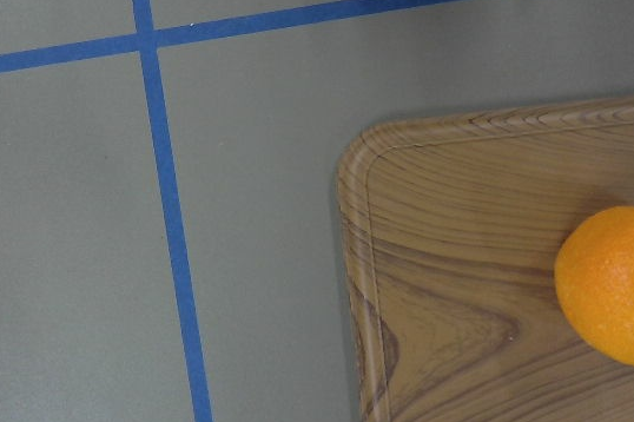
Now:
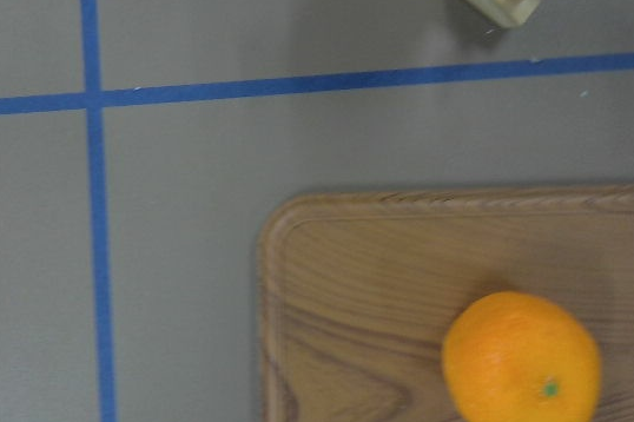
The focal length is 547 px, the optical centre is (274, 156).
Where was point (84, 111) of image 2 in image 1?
[138, 53]
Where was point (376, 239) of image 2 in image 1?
[468, 163]
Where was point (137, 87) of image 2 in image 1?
[192, 23]
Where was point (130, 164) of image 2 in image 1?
[192, 106]
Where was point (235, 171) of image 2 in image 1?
[305, 104]
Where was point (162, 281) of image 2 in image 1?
[237, 228]
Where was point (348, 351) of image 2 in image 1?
[446, 285]
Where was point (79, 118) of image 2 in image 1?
[134, 61]
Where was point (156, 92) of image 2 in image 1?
[213, 27]
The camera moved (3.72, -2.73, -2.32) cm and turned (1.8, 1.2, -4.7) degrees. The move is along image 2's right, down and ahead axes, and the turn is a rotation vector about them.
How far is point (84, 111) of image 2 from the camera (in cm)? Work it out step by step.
Match in image 1: (138, 53)
Lens distortion: small
With the camera's turn undone = (138, 53) rotated by (-1.8, -1.2, 4.7) degrees = (135, 59)
Parallax in y = 59 - 111 = -52 px
Pixels from centre = 59 - 156 = -97 px
Depth = (focal length * move down - pixels from centre * move ahead) / parallax = (547 * (-2.73) - (-97) * (-2.32)) / (-52) = (-1493.31 - 225.04) / (-52) = -1718.35 / (-52) = 33.0 cm
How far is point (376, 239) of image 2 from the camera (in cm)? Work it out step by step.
Match in image 1: (468, 163)
Lens distortion: small
With the camera's turn undone = (468, 163) rotated by (-1.8, -1.2, 4.7) degrees = (454, 195)
Parallax in x = 454 - 376 = 78 px
Pixels from centre = 454 - 274 = 180 px
Depth = (focal length * move right - pixels from centre * move ahead) / parallax = (547 * 3.72 - 180 * (-2.32)) / 78 = (2034.84 - (-417.6)) / 78 = 2452.44 / 78 = 31.4 cm
